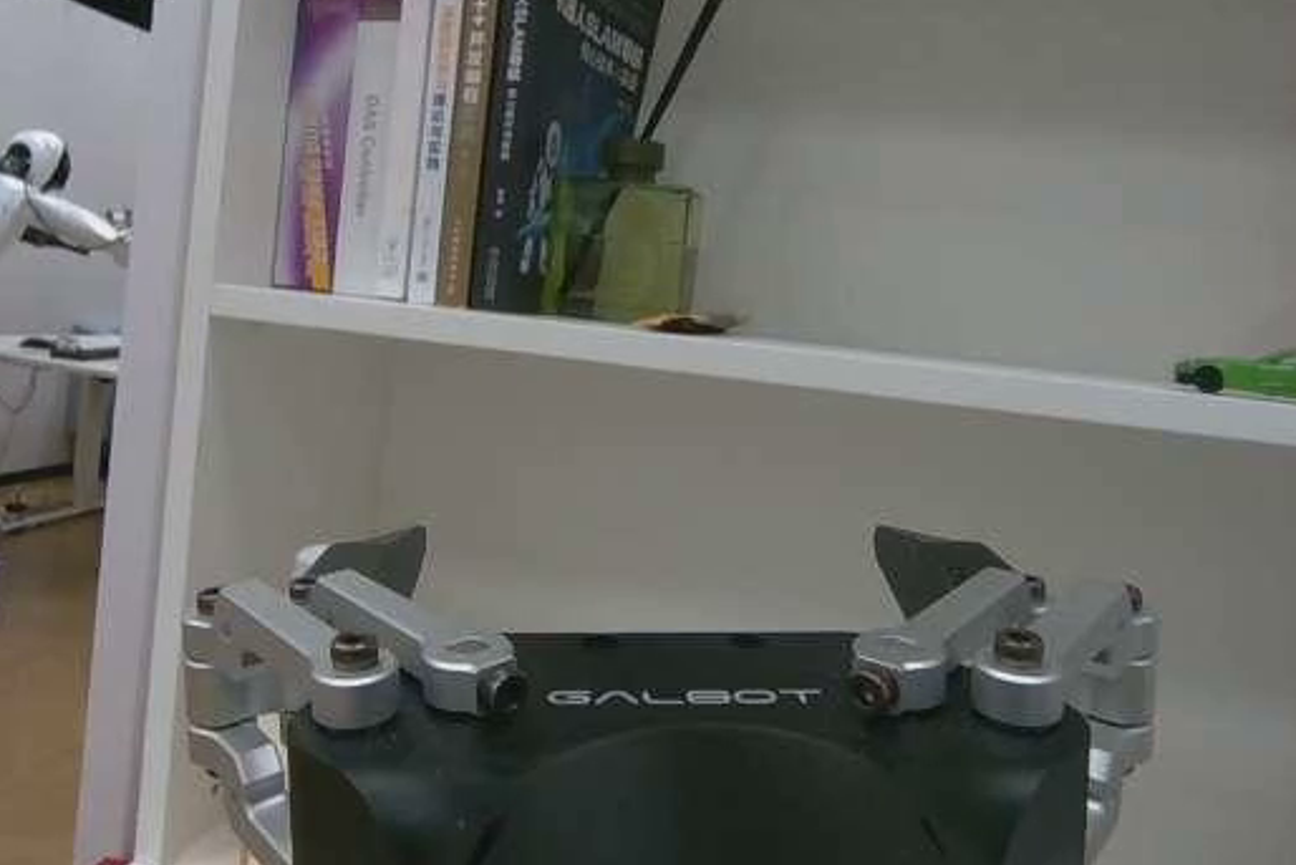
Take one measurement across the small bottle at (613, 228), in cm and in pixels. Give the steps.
True size ≈ 9.3 cm
Opposite edges: (550, 222), (696, 238)
Size in the image = √((696 − 550)² + (238 − 222)²) = 147 px
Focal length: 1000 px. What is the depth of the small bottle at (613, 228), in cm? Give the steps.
Distance = focal length × true size / size in the image = 1000 × 9.3 / 147 = 63.3 cm
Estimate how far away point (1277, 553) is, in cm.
64.0
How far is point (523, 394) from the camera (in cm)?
76.7
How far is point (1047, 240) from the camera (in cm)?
67.3
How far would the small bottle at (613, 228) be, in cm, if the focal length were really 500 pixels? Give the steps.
Distance = focal length × true size / size in the image = 500 × 9.3 / 147 = 31.6 cm
